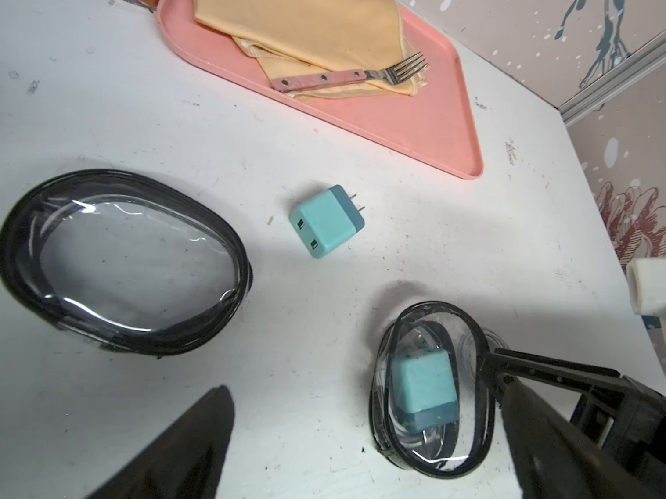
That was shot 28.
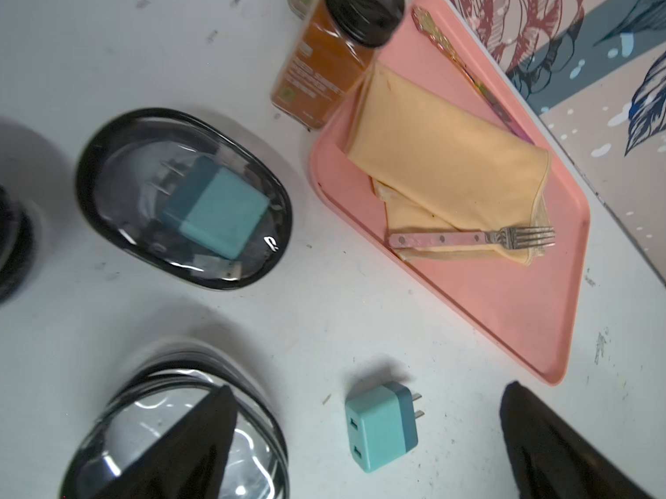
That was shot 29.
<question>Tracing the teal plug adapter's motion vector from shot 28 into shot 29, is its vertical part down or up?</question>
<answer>down</answer>
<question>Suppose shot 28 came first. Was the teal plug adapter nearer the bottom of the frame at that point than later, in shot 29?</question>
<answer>no</answer>
